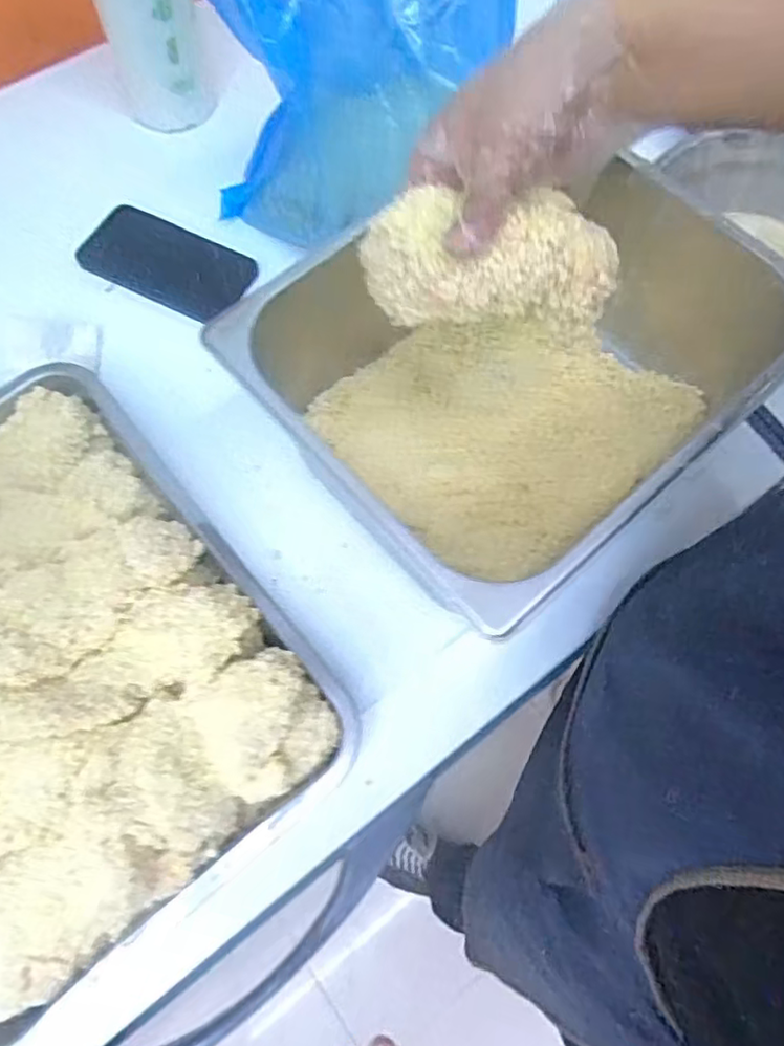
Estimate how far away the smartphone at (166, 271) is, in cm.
61.2
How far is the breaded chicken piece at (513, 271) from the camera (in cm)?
37.2
